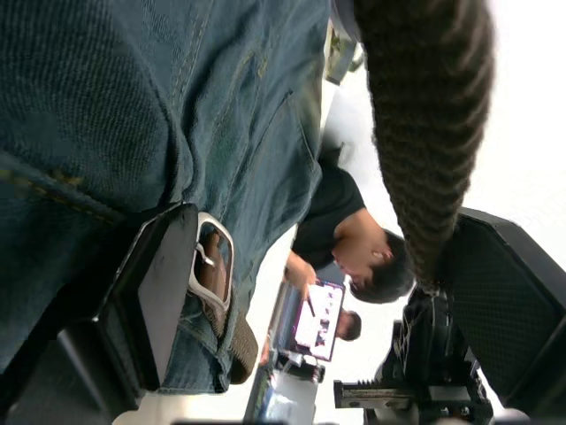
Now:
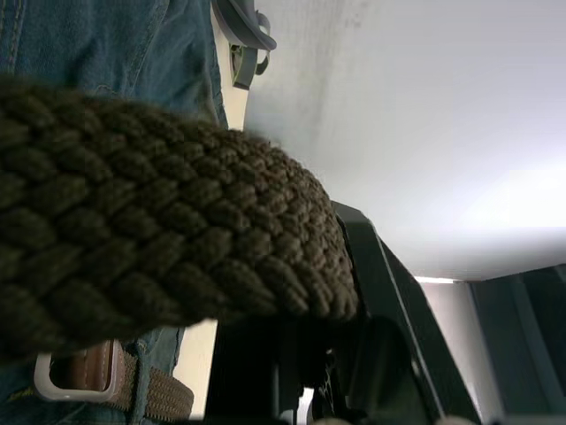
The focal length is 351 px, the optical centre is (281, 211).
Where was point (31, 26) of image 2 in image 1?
out of view
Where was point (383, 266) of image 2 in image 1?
on the gripper
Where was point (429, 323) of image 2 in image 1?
on the gripper
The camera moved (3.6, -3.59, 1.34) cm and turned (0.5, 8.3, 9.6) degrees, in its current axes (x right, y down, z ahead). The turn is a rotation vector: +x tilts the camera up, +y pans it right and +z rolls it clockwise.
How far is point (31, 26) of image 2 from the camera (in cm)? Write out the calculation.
In image 1: out of view, so can't triangulate
Depth by eye ~ 13.1 cm
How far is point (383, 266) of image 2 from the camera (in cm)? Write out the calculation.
In image 1: it moves with the camera, so can't triangulate
Depth by eye ~ 6.5 cm
